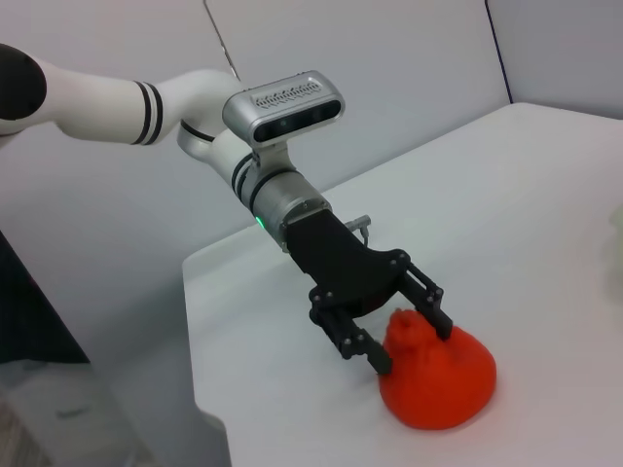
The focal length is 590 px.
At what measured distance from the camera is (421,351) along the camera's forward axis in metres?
0.413

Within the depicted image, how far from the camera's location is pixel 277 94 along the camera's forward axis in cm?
47.2

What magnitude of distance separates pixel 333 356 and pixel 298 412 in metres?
0.067

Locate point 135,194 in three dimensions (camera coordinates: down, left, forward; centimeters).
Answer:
(-5.9, 26.4, 85.8)

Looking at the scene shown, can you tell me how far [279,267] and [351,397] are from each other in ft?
0.972

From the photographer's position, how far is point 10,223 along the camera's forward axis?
0.822 metres

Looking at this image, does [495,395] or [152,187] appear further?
[152,187]

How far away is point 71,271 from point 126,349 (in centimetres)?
15.2

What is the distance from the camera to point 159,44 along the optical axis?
80.6 centimetres

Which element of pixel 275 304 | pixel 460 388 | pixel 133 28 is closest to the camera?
pixel 460 388

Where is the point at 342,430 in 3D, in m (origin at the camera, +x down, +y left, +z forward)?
(0.145, -0.018, 0.439)

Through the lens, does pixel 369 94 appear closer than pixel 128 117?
No

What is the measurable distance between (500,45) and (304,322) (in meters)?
0.616

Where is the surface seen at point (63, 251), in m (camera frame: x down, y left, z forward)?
(0.024, 0.365, 0.854)

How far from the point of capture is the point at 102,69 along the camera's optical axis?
0.795 m

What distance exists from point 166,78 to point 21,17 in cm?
18.8

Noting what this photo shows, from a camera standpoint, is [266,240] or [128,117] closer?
[128,117]

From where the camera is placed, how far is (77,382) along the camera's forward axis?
4.941 ft

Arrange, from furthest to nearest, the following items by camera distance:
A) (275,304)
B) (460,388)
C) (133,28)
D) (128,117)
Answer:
(133,28), (275,304), (128,117), (460,388)

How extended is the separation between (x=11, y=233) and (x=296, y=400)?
0.546 metres

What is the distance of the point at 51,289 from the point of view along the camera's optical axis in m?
0.866

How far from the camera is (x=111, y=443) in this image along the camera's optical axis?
159.6 cm

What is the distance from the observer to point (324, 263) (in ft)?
1.448
